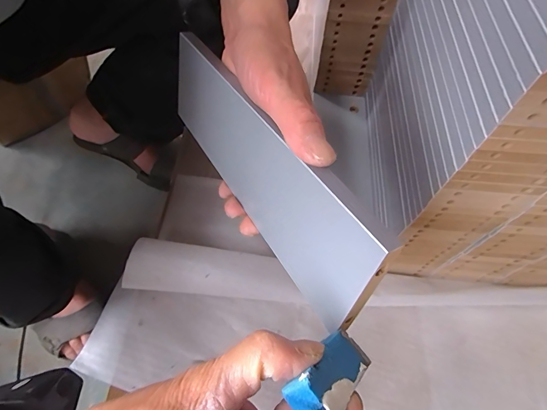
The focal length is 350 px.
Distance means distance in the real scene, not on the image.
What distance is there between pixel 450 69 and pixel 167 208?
0.382m

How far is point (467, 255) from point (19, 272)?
1.560ft

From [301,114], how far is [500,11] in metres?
0.149

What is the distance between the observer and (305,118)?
0.650ft

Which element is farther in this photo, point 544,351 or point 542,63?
point 544,351

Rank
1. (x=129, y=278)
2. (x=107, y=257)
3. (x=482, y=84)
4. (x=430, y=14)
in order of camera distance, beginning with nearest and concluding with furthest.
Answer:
(x=482, y=84) < (x=430, y=14) < (x=129, y=278) < (x=107, y=257)

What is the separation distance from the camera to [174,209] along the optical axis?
49.4cm

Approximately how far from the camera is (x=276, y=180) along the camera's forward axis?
23.3 centimetres

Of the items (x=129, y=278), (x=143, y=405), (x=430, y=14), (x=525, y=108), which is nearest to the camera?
(x=143, y=405)

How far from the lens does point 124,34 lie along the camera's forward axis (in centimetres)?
40.7

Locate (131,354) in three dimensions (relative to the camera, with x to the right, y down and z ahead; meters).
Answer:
(-0.162, 0.171, 0.399)

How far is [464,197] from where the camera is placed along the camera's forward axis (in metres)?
0.287

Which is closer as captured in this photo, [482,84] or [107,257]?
[482,84]

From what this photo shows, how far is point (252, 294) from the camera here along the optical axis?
0.404 meters

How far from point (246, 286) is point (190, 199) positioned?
0.163 m

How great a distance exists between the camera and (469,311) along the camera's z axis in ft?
1.417

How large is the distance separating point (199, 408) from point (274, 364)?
36mm

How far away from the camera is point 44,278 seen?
39.1 centimetres

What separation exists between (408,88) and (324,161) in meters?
0.230

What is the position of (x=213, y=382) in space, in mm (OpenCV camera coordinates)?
(-27, 79, 155)

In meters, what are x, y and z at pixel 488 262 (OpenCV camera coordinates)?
(0.243, 0.065, 0.396)

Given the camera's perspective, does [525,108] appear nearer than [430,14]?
Yes

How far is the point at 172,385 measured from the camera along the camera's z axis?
0.156 meters
